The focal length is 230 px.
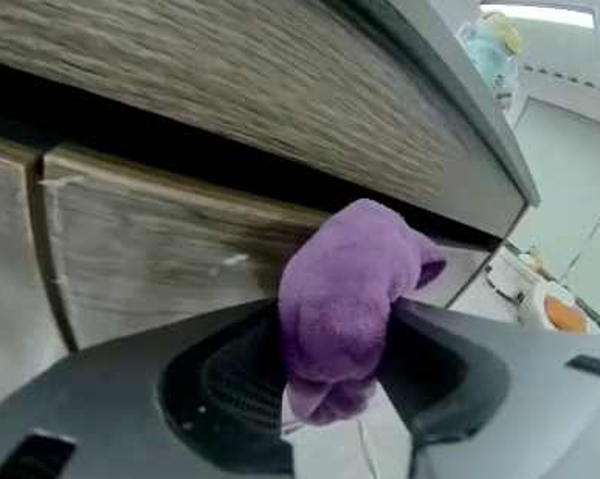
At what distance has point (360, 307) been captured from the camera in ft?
0.246

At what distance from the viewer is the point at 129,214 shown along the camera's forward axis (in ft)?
0.228

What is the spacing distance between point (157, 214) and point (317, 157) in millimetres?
59

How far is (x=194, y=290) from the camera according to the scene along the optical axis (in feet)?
0.334

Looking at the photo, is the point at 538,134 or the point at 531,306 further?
the point at 538,134

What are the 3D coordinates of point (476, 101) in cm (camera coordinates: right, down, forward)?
(8.4, -6.2, 8.0)

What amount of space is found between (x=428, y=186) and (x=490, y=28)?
0.970 feet

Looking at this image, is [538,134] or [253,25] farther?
[538,134]

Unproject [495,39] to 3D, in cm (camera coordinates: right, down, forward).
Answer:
(24.0, -23.4, 16.1)

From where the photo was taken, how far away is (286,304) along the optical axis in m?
0.087

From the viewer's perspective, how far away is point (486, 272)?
267.4 centimetres

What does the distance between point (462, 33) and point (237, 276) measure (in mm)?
375

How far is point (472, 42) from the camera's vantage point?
0.602 feet

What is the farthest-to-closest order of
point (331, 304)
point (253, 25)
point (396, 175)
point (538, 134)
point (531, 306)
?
point (538, 134) → point (531, 306) → point (396, 175) → point (331, 304) → point (253, 25)

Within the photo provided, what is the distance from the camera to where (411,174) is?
99mm

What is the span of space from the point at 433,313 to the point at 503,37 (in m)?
0.342

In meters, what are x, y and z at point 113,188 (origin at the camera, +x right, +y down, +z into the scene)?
(-0.058, -0.013, 0.062)

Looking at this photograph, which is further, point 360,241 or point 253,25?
point 360,241

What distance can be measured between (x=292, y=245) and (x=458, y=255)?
158mm

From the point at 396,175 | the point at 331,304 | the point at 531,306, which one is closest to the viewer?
the point at 331,304

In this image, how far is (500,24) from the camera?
15.3 centimetres

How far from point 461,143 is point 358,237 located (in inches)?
3.07

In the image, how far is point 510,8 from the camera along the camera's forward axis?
93.8 cm
